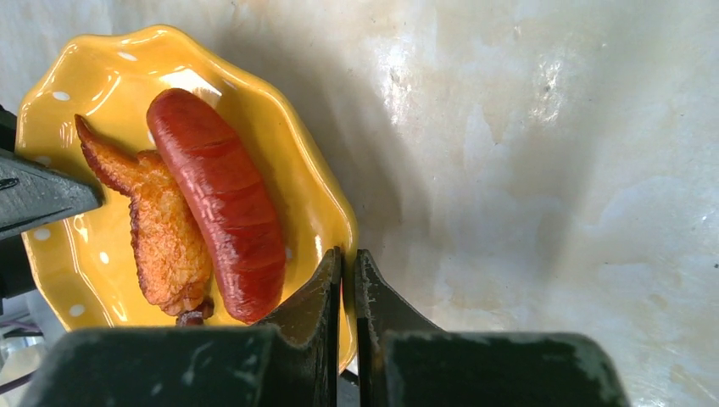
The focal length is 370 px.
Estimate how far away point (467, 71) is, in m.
0.12
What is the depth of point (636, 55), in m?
0.09
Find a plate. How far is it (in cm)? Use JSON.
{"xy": [111, 72], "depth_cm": 16.5}
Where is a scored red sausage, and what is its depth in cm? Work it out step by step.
Pixel: (205, 157)
Edges: (192, 213), (262, 183)
Apparent size = √((262 − 192)² + (213 − 183)²) = 76 px
Physical size ≈ 2.8 cm
Depth = focal length × physical size / apparent size = 370 × 2.8 / 76 = 13.6 cm
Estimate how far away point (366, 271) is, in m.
0.11
